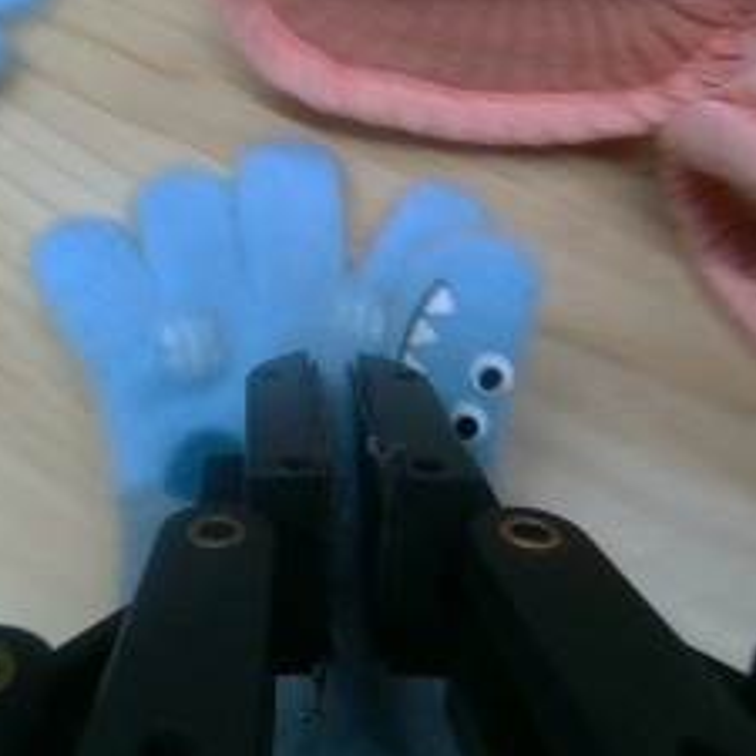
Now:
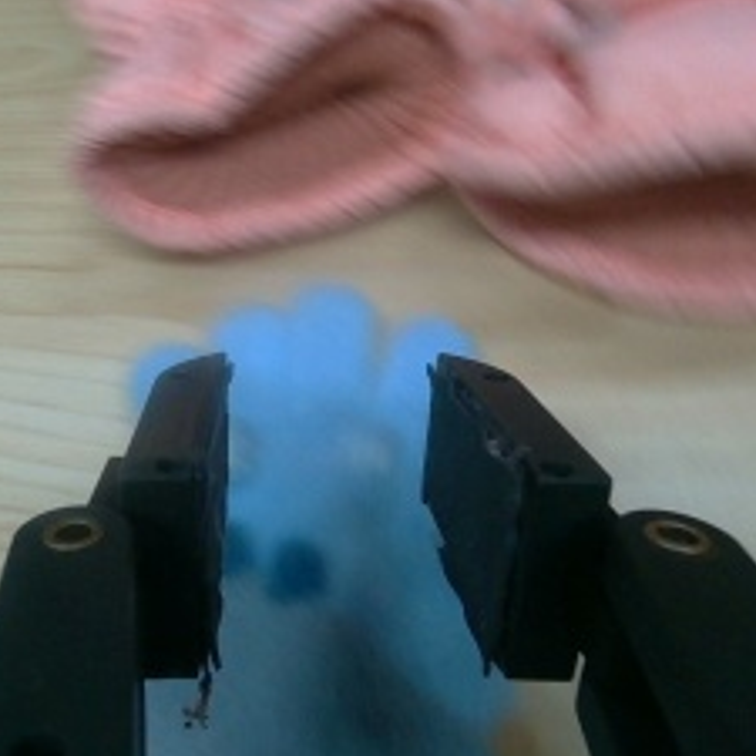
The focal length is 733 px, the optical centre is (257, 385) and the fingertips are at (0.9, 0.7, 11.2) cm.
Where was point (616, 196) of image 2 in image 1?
out of view
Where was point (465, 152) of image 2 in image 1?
[704, 107]
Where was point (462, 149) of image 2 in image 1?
[702, 101]
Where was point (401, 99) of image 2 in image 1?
[656, 7]
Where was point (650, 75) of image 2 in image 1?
out of view
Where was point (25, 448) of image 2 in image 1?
[12, 251]
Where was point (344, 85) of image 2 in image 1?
out of view
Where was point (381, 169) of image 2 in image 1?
[583, 92]
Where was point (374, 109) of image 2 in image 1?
[614, 8]
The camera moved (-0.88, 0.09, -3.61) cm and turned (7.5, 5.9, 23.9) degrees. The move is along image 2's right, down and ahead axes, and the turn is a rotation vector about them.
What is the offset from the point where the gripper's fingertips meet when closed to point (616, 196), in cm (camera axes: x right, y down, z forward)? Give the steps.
Same point in image 1: out of view, so can't triangulate
Estimated depth ≈ 16.2 cm
Right of the camera = (x − centre x) × depth / focal length = (616 − 257) × 16.2 / 733 = 7.9 cm
Down from the camera = (y − centre y) × depth / focal length = (196 − 385) × 16.2 / 733 = -4.2 cm
Offset = (right, down, depth) − fingertips = (7.9, -4.2, 16.2) − (0.9, 0.7, 11.2) = (7.0, -4.9, 5.0) cm
Would closing now pinch that exact spot? no
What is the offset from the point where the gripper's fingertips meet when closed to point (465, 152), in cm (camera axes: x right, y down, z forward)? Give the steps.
Same point in image 1: (704, 107)
Lens distortion: small
With the camera's turn undone = (704, 107) rotated by (-7.5, -5.9, -23.9) degrees = (474, 94)
Shift in y = 94 − 152 = -58 px
Pixels from centre = 94 − 385 = -291 px
Depth = (focal length × move down − pixels from centre × move ahead) / shift = (733 × 0.09 − (-291) × (-3.61)) / (-58) = (65.97 − 1050.51) / (-58) = -984.54 / (-58) = 17.0 cm
Right of the camera = (x − centre x) × depth / focal length = (465 − 257) × 17.0 / 733 = 4.8 cm
Down from the camera = (y − centre y) × depth / focal length = (152 − 385) × 17.0 / 733 = -5.4 cm
Offset = (right, down, depth) − fingertips = (4.8, -5.4, 17.0) − (0.9, 0.7, 11.2) = (3.9, -6.1, 5.8) cm
Would closing now pinch that exact spot? no
